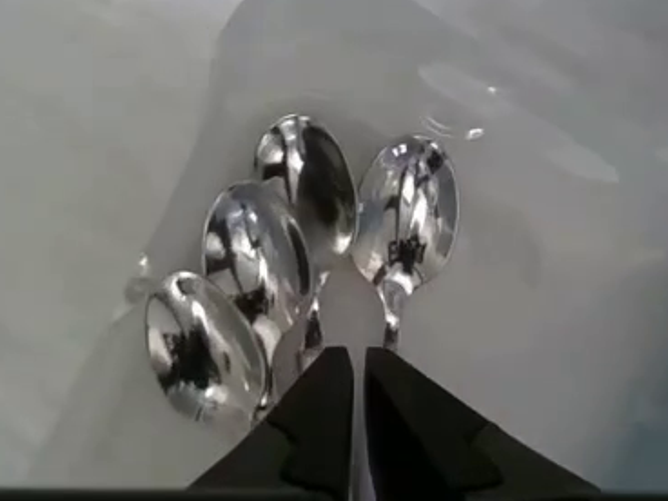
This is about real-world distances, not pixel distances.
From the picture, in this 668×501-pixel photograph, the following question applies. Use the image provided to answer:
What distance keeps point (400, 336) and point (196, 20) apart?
122 mm

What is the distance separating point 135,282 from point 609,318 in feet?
0.550

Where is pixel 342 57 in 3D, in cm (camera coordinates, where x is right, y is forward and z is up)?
(0.2, 19.7, 6.3)

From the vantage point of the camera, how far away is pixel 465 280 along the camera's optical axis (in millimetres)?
206

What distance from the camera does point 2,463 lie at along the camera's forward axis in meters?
0.188

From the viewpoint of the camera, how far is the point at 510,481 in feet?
0.202

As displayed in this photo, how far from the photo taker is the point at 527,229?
21.3 centimetres

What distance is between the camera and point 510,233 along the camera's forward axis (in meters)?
0.211

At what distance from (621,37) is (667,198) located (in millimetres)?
61

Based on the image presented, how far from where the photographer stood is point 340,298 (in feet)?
0.613

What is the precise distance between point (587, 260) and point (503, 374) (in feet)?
0.170

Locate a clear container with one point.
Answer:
(625, 305)

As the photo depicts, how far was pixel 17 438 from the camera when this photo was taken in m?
0.188

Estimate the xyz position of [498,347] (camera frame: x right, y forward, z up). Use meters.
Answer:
(0.057, 0.210, -0.034)

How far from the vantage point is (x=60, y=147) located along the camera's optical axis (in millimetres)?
183

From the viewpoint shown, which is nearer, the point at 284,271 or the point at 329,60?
the point at 284,271

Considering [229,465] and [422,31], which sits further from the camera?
[422,31]

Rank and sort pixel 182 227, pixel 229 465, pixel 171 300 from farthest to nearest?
1. pixel 182 227
2. pixel 171 300
3. pixel 229 465
